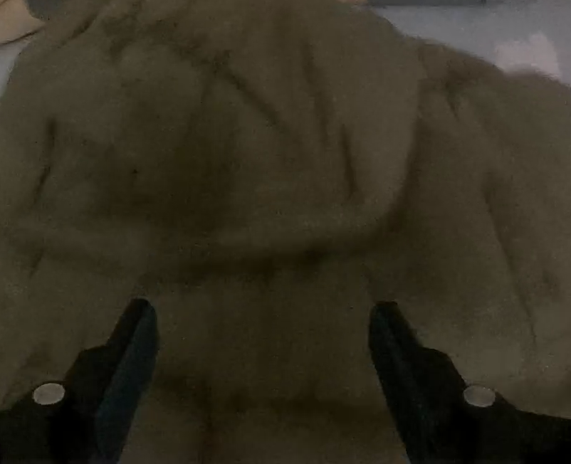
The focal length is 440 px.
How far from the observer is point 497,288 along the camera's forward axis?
0.181m

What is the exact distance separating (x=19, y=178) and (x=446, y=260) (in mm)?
237

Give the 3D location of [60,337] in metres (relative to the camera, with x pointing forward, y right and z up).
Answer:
(0.192, -0.111, -0.055)

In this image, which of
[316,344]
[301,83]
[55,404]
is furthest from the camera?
[301,83]

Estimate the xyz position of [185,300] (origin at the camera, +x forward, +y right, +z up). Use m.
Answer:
(0.185, -0.043, -0.030)

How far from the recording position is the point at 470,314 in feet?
0.579

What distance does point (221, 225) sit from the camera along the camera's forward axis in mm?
187

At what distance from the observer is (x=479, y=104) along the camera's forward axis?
23.0 cm

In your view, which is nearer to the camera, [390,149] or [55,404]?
[55,404]

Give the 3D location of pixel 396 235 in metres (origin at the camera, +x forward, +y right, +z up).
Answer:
(0.186, 0.048, -0.002)

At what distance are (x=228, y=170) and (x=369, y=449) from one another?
137mm

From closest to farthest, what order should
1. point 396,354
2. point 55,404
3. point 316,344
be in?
point 55,404 < point 396,354 < point 316,344

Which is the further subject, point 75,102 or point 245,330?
point 75,102

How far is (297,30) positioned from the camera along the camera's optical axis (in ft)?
0.692

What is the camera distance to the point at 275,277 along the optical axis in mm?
181

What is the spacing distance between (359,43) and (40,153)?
0.636ft

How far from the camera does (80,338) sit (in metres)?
0.189

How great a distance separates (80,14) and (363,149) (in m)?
0.198

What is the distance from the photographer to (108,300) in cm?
18.8

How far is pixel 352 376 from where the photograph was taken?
174 mm

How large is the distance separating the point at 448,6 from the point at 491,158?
9.49 inches

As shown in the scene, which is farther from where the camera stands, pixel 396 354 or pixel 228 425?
pixel 228 425

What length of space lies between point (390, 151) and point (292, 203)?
5.0cm
